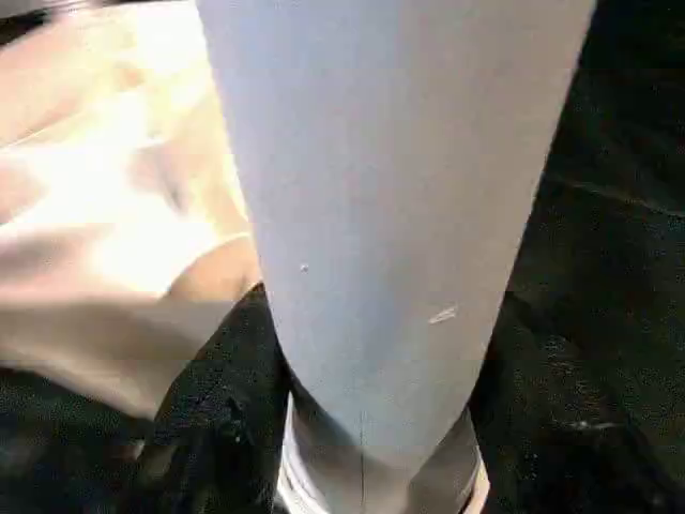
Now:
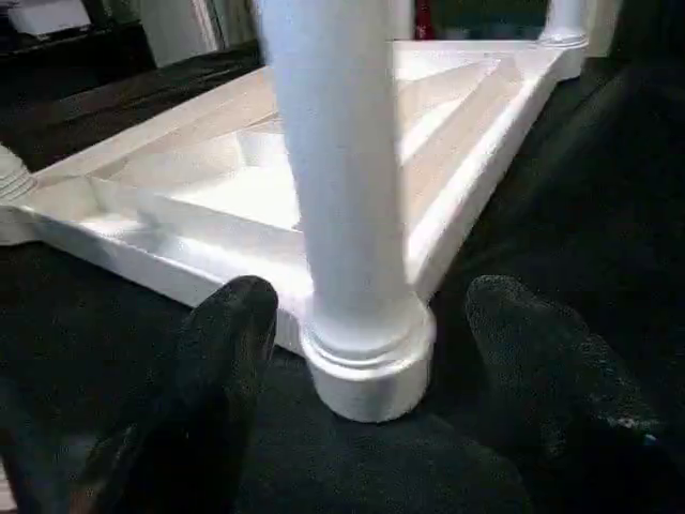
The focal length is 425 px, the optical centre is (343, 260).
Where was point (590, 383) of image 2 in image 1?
on the gripper
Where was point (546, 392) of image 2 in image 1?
on the gripper
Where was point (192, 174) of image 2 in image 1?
out of view
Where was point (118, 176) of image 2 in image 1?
out of view
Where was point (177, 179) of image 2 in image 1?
out of view
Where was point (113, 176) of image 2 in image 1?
out of view
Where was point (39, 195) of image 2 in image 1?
out of view
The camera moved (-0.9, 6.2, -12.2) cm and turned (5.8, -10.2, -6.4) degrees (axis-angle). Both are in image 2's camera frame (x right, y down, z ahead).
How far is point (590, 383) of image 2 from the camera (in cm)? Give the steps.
In image 1: it moves with the camera, so can't triangulate
Estimated depth ≈ 6.9 cm
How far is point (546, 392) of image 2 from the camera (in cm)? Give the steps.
In image 1: it moves with the camera, so can't triangulate
Estimated depth ≈ 7.5 cm
